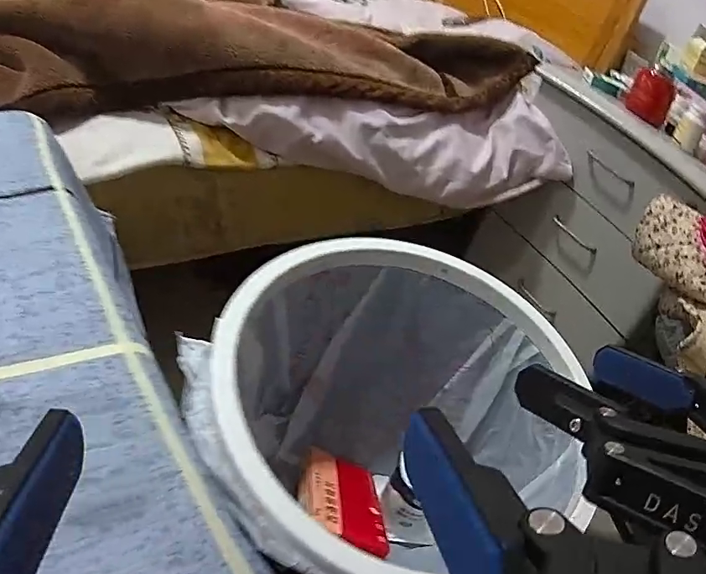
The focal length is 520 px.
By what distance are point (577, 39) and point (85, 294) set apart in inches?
47.59

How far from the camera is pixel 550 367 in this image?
336 millimetres

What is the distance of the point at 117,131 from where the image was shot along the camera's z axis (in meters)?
0.591

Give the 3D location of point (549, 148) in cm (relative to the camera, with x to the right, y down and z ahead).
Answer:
(33.8, -22.4, 80.4)

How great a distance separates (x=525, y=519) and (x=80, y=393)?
20.3 cm

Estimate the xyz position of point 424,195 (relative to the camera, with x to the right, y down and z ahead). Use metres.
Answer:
(0.113, -0.138, 0.785)

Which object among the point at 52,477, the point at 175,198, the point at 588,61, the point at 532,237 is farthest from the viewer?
the point at 588,61

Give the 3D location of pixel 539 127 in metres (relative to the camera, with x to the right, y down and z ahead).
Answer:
(0.325, -0.261, 0.806)

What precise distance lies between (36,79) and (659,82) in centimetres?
94.1

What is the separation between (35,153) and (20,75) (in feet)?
1.010

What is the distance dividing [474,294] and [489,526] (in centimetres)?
29.5

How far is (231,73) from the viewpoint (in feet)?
2.042

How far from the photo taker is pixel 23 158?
1.072ft

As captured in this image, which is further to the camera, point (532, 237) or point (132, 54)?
point (532, 237)

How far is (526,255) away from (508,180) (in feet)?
0.558

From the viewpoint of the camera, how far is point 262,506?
198 millimetres

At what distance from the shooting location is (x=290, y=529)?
0.193 meters

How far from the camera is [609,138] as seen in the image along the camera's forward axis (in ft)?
2.425

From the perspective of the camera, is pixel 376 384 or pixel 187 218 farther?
pixel 187 218

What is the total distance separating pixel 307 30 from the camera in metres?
0.727

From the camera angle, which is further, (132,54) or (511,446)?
(132,54)

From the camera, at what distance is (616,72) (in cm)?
102.2

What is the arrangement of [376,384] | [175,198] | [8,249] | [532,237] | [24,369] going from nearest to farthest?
[24,369]
[8,249]
[376,384]
[175,198]
[532,237]
